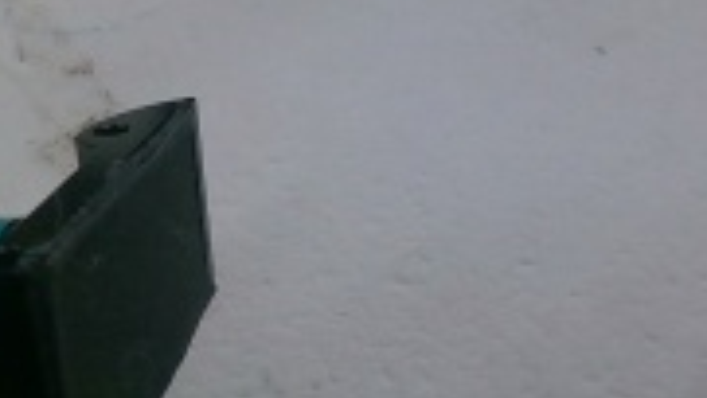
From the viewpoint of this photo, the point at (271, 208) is 0.166 meters away.
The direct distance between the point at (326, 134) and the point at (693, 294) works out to 0.078 meters.
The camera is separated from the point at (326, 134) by 0.174 meters.
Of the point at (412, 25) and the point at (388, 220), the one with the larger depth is the point at (412, 25).
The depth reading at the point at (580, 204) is 0.162 meters.
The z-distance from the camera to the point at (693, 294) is 0.151 meters.
